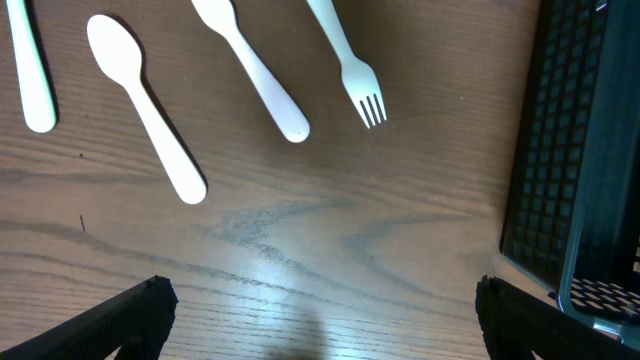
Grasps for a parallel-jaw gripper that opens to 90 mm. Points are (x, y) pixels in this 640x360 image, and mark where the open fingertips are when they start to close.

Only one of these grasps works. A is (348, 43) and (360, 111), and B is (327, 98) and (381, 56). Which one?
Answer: B

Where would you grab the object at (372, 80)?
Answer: [[334, 98], [385, 71]]

